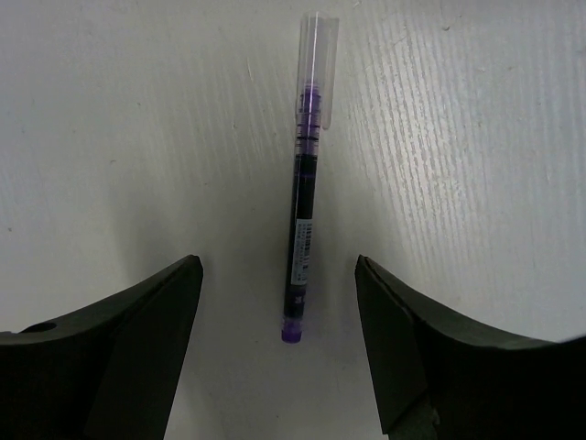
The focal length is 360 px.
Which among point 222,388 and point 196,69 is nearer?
point 196,69

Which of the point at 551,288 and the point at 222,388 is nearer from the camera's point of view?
the point at 551,288

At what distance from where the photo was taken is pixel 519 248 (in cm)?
15.3

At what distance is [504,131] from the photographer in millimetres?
147

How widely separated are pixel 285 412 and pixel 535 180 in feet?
0.515

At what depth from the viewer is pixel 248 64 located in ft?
0.511

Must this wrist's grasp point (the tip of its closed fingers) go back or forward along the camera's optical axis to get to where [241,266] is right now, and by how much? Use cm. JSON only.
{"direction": "forward", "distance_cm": 2.1}

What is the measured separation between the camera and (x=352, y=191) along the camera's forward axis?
15.8cm

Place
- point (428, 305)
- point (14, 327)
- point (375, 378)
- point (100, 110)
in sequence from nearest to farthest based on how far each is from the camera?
1. point (428, 305)
2. point (375, 378)
3. point (100, 110)
4. point (14, 327)

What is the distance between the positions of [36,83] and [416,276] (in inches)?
7.87

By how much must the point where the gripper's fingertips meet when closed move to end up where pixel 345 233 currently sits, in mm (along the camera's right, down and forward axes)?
(30, -13, 12)

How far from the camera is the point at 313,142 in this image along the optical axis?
6.09 inches

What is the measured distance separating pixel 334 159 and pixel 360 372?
0.101 metres

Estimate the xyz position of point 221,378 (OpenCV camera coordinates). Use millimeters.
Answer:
(-37, 77, 181)

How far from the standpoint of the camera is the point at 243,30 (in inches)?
6.05

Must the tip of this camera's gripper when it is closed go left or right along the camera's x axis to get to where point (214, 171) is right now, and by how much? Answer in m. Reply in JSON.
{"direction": "left", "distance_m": 0.030}

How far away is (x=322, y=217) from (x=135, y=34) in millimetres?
118

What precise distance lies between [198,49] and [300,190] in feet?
0.252

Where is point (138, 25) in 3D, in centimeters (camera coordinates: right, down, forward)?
(-6.9, -9.0, 15.9)

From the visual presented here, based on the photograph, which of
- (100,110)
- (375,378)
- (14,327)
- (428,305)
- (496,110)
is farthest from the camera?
(14,327)

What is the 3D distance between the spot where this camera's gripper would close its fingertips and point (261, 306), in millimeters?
33

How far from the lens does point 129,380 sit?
0.086 meters

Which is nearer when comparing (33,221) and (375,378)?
(375,378)

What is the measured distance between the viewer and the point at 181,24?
0.514 ft

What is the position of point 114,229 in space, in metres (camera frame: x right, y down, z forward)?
(-0.088, 0.002, 0.176)

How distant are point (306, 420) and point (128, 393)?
0.118 meters

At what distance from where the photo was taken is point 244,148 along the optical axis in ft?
0.530
